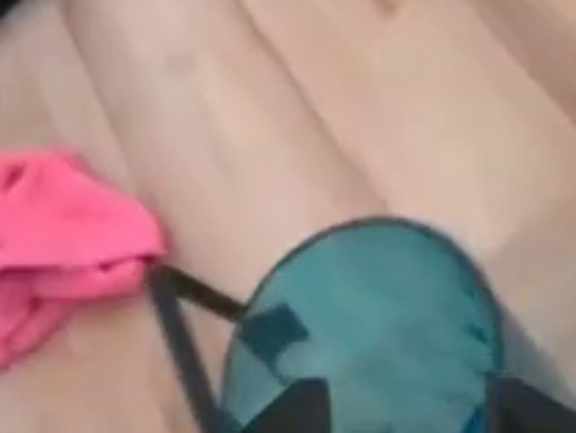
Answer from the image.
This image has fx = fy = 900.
Query: The surface at (274,246) and the surface at (20,351): distance?
Result: around 0.212 m
Query: Depth estimate for the surface at (519,249), please.
Result: around 0.407 m
Query: Tell me how far it is between the surface at (122,255) and the surface at (574,111).
Result: around 0.295 m
Query: When you look at this picture and think about how far things are from the camera, which would you say is nearer, the surface at (122,255) or the surface at (574,111)?
Result: the surface at (574,111)
Query: Camera distance of the surface at (128,357)?
Result: around 0.581 m
